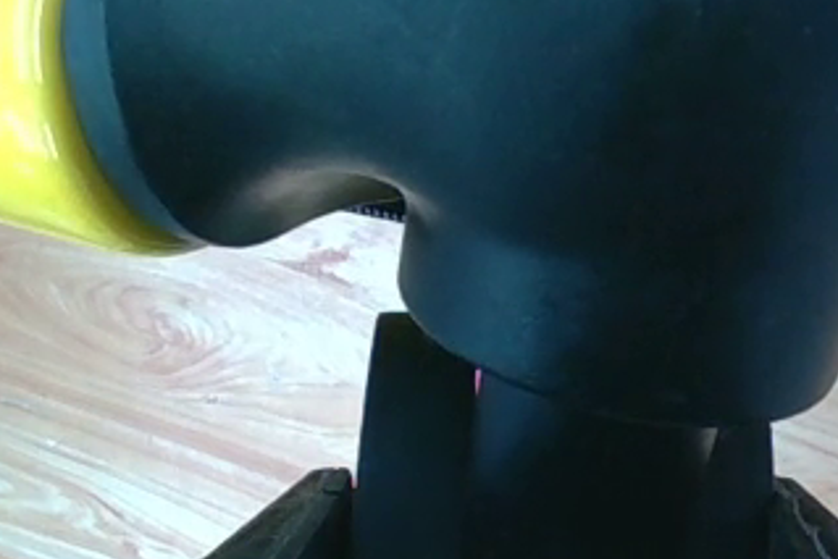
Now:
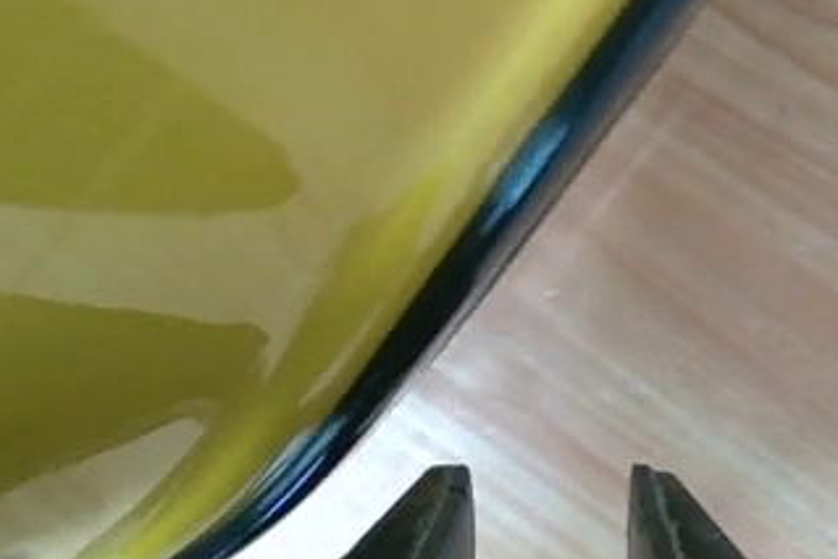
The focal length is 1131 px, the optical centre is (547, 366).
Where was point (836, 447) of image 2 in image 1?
out of view
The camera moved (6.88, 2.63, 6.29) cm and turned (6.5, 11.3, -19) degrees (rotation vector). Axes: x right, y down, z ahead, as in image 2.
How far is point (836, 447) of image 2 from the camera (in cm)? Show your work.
In image 1: out of view, so can't triangulate
Estimated depth: about 22.3 cm
